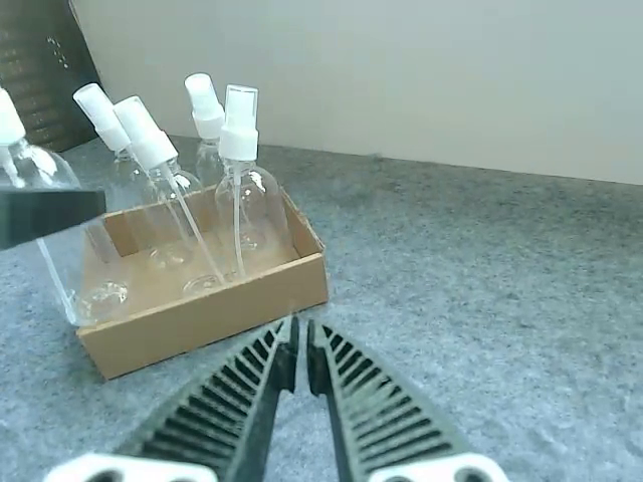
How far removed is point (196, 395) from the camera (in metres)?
0.094

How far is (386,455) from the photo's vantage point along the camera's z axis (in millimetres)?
82

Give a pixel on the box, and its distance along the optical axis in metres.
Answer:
[201,316], 0.278 metres

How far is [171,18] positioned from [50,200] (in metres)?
0.447

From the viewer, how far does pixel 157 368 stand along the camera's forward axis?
28.3 centimetres

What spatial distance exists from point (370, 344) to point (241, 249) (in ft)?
0.345

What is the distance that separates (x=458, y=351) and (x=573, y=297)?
0.086m

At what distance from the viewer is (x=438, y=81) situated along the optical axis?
0.423 m

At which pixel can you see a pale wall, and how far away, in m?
(451, 81), 0.417 m

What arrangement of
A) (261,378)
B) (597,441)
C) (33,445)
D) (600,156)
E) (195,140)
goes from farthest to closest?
(195,140) → (600,156) → (33,445) → (597,441) → (261,378)

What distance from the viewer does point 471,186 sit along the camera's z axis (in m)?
0.418

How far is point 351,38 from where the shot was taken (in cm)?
44.2

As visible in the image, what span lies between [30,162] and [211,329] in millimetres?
136

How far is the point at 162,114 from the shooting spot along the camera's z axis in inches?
25.35

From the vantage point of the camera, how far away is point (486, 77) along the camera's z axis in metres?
0.399

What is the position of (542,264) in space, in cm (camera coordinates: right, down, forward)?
(14.5, 1.6, 31.6)

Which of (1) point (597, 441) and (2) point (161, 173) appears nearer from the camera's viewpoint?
(1) point (597, 441)

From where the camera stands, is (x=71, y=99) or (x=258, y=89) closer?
(x=258, y=89)

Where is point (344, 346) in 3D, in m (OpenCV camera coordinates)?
(0.003, 0.027, 0.116)
